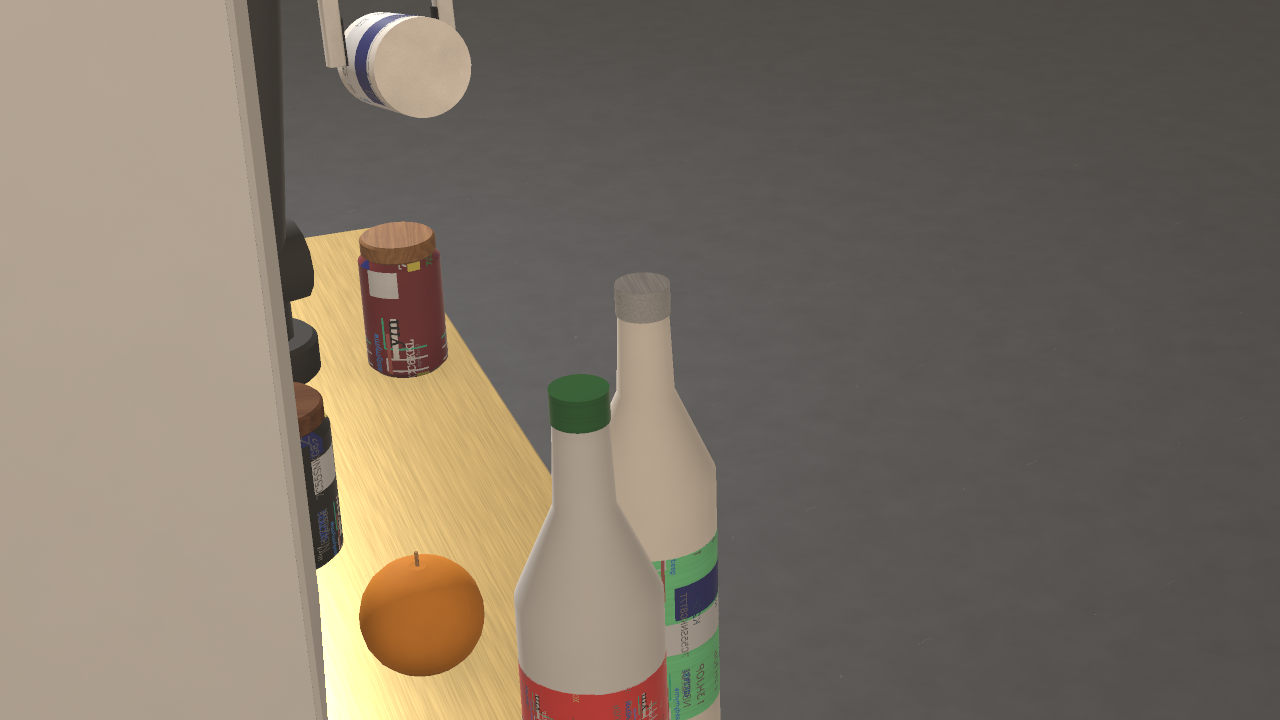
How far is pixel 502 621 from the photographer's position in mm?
1302

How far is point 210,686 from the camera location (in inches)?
42.14

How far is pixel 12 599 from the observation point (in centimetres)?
102.6

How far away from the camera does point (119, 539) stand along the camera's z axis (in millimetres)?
1023

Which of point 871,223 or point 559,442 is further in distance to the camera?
point 871,223

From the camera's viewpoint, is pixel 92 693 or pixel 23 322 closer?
pixel 23 322

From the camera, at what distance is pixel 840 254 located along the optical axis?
3.402 m

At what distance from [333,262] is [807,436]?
42.78 inches

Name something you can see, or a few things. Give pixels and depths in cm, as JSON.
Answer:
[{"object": "bottle", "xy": [588, 582], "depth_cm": 95.1}]

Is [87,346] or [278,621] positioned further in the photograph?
[278,621]

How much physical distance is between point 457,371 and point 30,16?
0.777 metres

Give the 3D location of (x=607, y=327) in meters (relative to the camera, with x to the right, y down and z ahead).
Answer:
(-0.053, -0.053, 3.159)

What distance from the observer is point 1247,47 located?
14.481 ft

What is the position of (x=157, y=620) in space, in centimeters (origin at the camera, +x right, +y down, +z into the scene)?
(-25.9, 14.0, 104.7)

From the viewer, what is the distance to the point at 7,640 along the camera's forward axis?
1036mm

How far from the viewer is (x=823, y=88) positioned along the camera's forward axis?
424.4 cm

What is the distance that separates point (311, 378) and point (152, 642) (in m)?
0.600

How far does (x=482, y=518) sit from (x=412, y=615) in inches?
8.85
